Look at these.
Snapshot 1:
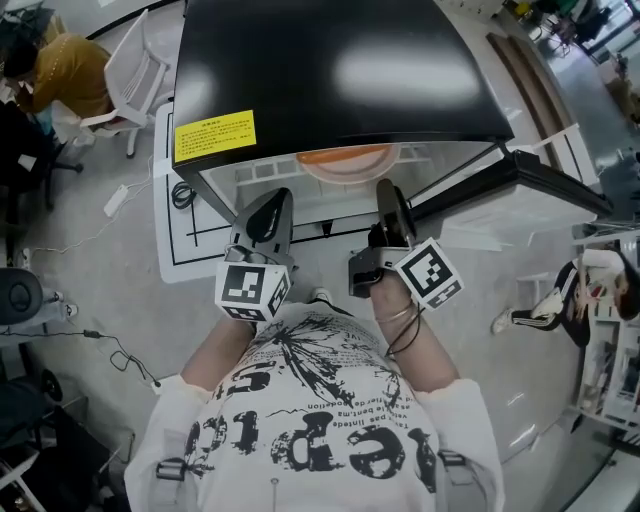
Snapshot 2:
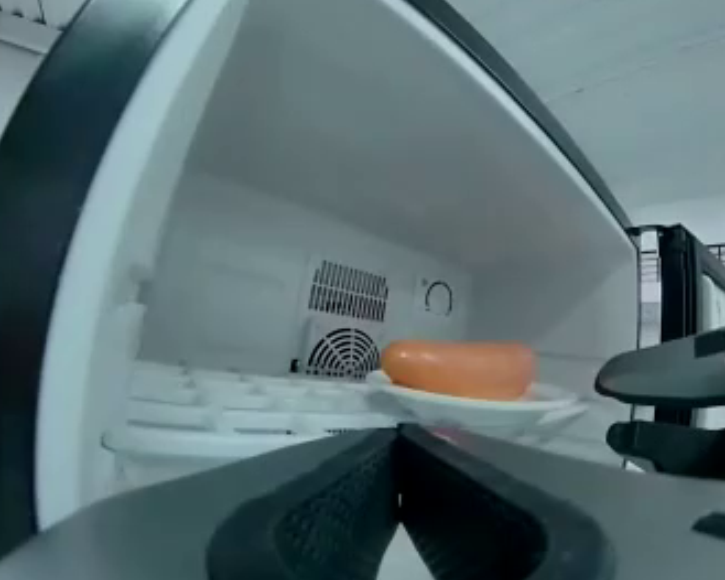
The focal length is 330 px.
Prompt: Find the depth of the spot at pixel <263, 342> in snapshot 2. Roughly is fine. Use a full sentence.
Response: Along the camera's viewing axis, the spot at pixel <263, 342> in snapshot 2 is 27 cm out.

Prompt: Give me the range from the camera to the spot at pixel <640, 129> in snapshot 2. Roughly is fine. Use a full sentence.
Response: The spot at pixel <640, 129> in snapshot 2 appears at a camera distance of 190 cm.

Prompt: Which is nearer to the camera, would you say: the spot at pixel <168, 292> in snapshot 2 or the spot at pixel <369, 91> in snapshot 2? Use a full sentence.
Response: For the spot at pixel <168, 292> in snapshot 2 versus the spot at pixel <369, 91> in snapshot 2, closer to the camera is the spot at pixel <369, 91> in snapshot 2.

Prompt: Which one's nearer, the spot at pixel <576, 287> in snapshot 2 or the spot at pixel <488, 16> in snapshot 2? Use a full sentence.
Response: In the depth comparison of the spot at pixel <576, 287> in snapshot 2 and the spot at pixel <488, 16> in snapshot 2, the closer one is the spot at pixel <576, 287> in snapshot 2.

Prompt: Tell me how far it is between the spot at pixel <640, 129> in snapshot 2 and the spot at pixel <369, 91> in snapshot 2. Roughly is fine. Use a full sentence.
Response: The actual distance between the spot at pixel <640, 129> in snapshot 2 and the spot at pixel <369, 91> in snapshot 2 is close to 300 cm.

